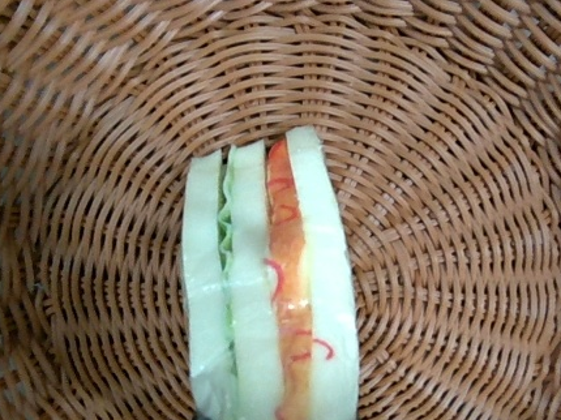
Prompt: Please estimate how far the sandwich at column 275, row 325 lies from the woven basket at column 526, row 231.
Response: 11.8 cm

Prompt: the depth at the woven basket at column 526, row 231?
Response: 19.7 cm

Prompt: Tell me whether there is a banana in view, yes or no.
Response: No, there is no banana.

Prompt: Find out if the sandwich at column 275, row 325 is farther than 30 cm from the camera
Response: no

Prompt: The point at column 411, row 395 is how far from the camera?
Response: 20.1 cm

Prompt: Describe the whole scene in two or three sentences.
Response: A wrapped sandwich, possibly a toy, with pale bread layers and green and orange-red fillings is seen against a brown woven basket. The basket's weave radiates outward and fills the background.

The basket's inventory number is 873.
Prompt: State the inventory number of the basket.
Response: The basket's inventory number is 873.

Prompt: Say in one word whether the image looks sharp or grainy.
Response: Grainy

